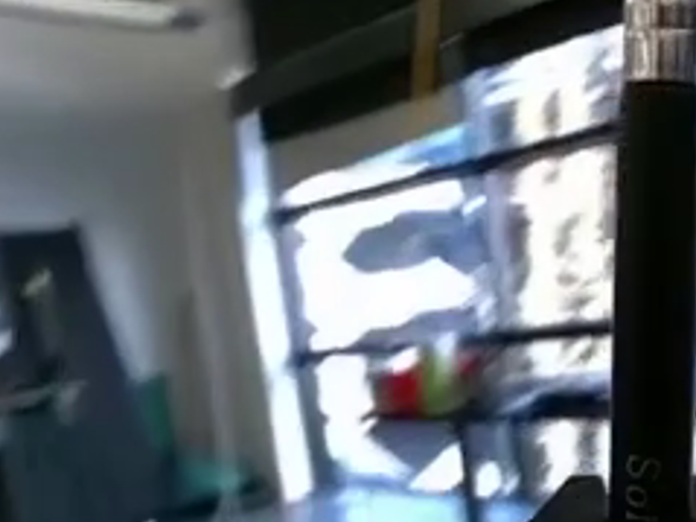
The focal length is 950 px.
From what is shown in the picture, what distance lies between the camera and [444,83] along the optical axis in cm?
450.3

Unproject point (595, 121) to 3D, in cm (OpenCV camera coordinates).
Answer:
(105.6, -59.9, 396.8)

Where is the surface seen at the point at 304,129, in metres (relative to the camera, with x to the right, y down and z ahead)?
(-0.198, -0.673, 5.147)

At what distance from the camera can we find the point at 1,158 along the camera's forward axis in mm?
4351

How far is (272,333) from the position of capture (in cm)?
509.8

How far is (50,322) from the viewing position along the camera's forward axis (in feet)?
10.799

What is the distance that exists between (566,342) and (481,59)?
4.398ft

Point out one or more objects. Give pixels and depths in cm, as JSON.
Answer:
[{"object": "thin paintbrush", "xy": [653, 199], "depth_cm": 8.6}]

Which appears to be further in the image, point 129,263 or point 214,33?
point 214,33

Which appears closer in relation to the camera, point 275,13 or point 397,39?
point 397,39

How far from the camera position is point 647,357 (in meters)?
0.087

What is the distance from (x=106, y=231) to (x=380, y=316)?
1340mm

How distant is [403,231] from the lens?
4.757 metres

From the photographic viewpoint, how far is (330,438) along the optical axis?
16.787 ft

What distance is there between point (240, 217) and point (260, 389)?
2.920ft

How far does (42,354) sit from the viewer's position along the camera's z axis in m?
3.259

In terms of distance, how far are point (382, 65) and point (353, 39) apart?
0.177 m
